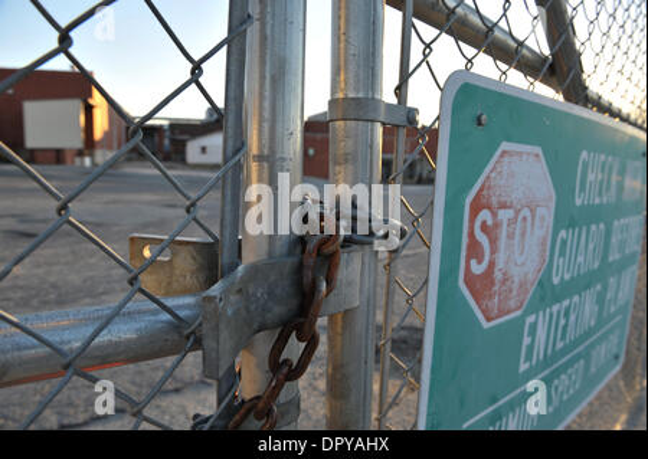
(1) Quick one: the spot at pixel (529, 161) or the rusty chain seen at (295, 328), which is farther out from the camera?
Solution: The spot at pixel (529, 161) sits farther back.
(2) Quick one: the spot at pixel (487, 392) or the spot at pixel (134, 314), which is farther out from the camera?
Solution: The spot at pixel (487, 392) sits farther back.
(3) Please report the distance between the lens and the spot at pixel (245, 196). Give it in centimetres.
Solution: About 50.6 centimetres from the camera.
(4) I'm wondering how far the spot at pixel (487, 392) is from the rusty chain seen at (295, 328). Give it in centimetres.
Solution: Just about 33.4 centimetres.
